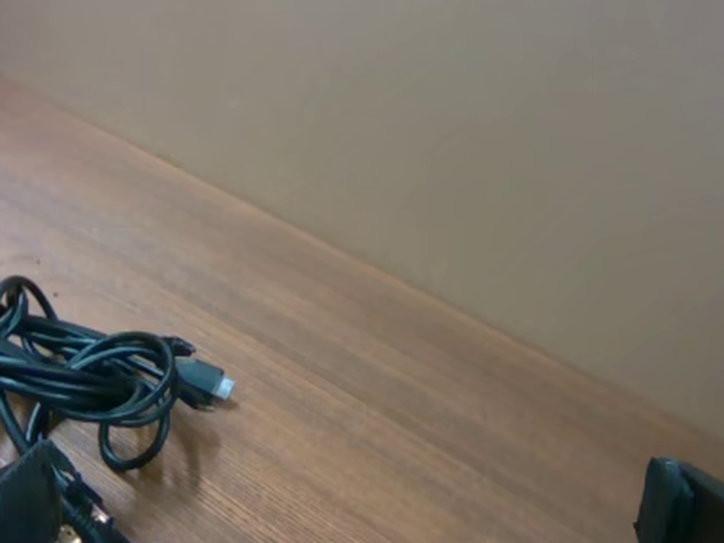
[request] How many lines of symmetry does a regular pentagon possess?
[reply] Five lines
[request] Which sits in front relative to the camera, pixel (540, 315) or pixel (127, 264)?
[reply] pixel (127, 264)
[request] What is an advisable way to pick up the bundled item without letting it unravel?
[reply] Grasp the whole bundle around its middle.
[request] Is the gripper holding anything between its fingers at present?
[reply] No, nothing is held between the gripper's fingers.
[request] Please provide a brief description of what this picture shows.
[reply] A coiled black cable with connectors lies on a brown wood-grain surface beside a plain wall, with dark gripper fingers visible at the lower corners.
